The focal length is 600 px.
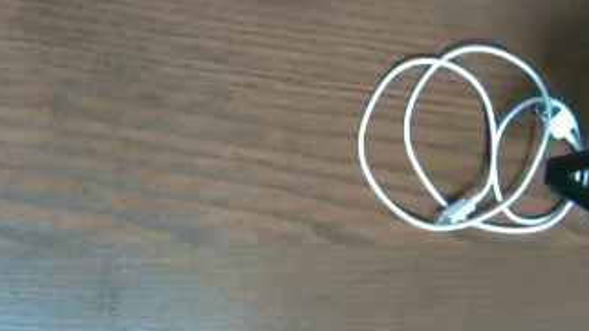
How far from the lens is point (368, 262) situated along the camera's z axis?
0.362 m

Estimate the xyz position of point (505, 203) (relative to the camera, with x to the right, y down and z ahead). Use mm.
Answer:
(130, 24, 397)

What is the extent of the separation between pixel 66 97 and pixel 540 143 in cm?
29.5

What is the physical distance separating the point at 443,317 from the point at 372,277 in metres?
0.056

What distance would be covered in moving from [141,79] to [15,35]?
68 millimetres

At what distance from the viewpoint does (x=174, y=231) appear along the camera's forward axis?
0.318 m

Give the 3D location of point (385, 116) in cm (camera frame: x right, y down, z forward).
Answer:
(5.2, -2.9, 36.4)

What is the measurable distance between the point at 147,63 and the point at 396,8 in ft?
0.500

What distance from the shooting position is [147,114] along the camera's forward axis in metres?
0.311

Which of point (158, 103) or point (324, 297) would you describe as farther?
point (324, 297)

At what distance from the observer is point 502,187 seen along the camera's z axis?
396 mm

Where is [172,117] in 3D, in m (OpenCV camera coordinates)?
(-0.066, -0.026, 0.316)

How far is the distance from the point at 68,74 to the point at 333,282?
0.623 ft

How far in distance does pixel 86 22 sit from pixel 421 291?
250 millimetres

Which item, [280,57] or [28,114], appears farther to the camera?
[280,57]

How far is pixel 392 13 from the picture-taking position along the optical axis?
1.198 ft

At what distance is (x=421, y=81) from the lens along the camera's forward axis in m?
0.371

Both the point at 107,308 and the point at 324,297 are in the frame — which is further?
the point at 324,297

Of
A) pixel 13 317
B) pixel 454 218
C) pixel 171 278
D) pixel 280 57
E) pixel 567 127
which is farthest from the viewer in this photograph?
pixel 567 127

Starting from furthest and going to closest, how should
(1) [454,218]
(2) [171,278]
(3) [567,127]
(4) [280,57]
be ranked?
(3) [567,127]
(1) [454,218]
(4) [280,57]
(2) [171,278]

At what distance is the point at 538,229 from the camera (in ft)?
1.331

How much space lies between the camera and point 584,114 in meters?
0.419

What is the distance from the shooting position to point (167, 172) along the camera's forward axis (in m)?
0.315
